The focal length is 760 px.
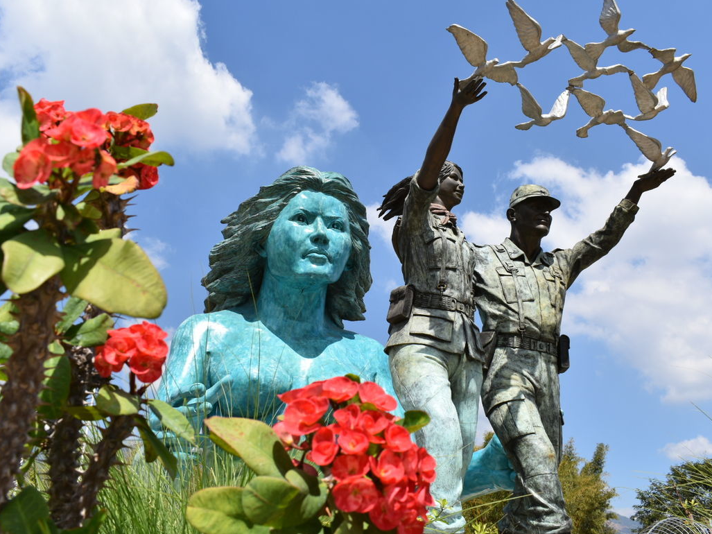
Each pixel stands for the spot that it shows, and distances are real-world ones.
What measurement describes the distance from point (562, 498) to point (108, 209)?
326 centimetres

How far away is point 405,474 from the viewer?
1.36 metres

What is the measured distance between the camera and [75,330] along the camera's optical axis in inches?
56.5

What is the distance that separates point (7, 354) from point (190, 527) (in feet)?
2.77

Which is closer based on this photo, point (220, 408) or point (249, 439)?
point (249, 439)

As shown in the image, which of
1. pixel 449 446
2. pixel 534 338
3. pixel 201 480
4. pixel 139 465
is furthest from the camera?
pixel 534 338

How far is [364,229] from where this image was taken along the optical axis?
467 cm

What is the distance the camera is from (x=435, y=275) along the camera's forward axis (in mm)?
4102

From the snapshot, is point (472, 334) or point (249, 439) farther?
point (472, 334)

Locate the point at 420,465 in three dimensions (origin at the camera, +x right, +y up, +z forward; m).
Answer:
(0.12, -0.36, 1.39)

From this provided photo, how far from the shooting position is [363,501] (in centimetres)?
134

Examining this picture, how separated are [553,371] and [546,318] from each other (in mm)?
312

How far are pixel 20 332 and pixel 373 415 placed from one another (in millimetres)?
622

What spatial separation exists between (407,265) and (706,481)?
186 centimetres

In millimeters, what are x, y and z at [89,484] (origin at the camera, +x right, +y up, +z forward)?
(-528, -432, 1515)

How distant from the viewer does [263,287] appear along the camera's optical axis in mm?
4544

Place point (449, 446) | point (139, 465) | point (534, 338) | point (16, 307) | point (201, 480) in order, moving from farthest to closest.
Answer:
point (534, 338)
point (449, 446)
point (139, 465)
point (201, 480)
point (16, 307)

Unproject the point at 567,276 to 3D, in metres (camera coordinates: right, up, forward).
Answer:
(1.34, -0.06, 4.75)

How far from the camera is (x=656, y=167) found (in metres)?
4.65

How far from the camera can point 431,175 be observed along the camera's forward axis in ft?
12.5

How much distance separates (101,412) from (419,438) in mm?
2433

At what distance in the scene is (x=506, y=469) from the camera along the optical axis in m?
4.40

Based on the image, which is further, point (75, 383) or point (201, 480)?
point (201, 480)
